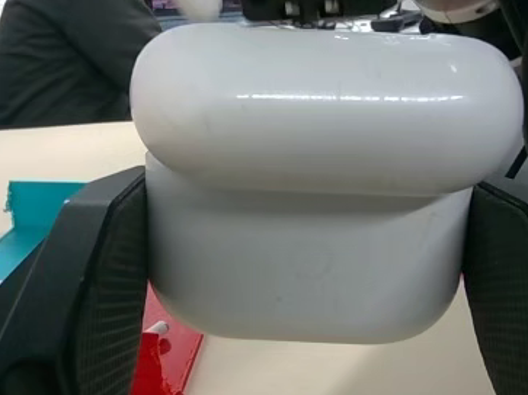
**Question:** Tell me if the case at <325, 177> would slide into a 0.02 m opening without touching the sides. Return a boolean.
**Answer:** false

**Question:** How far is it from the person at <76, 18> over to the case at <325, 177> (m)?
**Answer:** Best guess: 0.930 m.

